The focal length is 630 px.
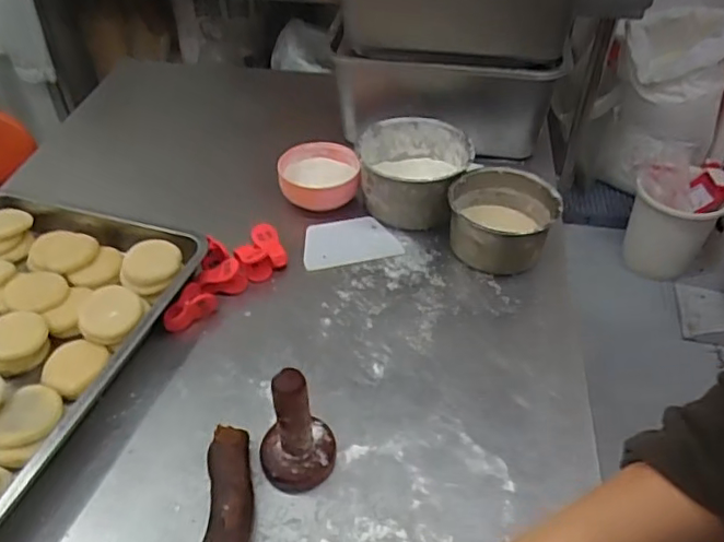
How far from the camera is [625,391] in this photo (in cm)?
172.5

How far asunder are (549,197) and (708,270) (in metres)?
1.338

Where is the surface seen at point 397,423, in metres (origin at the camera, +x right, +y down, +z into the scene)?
(0.034, 0.148, 0.606)

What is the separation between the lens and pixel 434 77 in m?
0.876

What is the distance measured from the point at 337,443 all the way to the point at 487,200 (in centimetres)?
39.6

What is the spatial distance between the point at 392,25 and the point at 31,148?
0.600 metres

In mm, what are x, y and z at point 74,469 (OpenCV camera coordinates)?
(-264, 183, 576)

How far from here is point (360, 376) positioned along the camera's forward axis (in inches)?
25.45

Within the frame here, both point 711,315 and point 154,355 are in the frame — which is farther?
point 711,315

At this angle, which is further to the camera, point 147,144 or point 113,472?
point 147,144

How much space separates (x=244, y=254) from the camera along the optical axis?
753 mm

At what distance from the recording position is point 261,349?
671 mm

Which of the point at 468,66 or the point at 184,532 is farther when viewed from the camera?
the point at 468,66

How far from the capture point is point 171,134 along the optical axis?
1060mm

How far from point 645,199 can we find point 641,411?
61.9 centimetres

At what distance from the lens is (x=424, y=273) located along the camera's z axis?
30.19 inches

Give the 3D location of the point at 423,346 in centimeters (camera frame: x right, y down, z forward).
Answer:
(6.7, 8.3, 68.0)

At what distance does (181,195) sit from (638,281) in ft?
4.717

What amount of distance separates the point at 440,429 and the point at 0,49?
68.58 inches

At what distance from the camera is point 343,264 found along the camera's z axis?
77.5 centimetres

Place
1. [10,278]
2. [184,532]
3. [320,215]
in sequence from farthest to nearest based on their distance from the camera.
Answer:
1. [320,215]
2. [10,278]
3. [184,532]

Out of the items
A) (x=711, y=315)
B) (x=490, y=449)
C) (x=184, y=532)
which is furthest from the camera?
(x=711, y=315)

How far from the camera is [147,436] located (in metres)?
0.602
